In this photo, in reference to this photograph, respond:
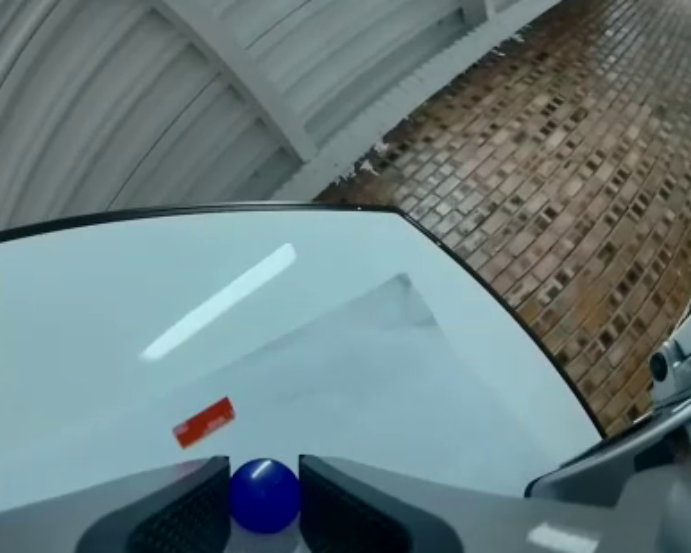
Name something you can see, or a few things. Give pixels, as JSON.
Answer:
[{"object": "blue magnet", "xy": [262, 496]}, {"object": "red magnet", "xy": [204, 425]}]

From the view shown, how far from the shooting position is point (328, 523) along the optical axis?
0.066 m

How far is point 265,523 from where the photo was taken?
0.071 m

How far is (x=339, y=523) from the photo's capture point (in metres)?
0.062

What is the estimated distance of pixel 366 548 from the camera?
51mm
